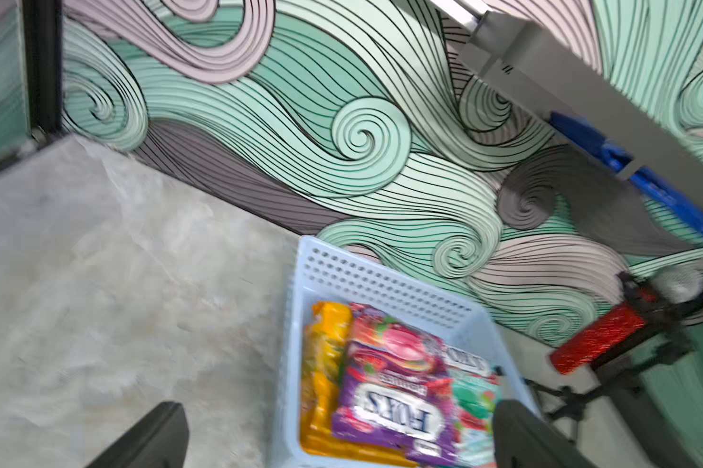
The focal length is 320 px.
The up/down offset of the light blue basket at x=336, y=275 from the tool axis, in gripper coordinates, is 17cm down.
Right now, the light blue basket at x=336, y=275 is 37cm from the gripper tips.
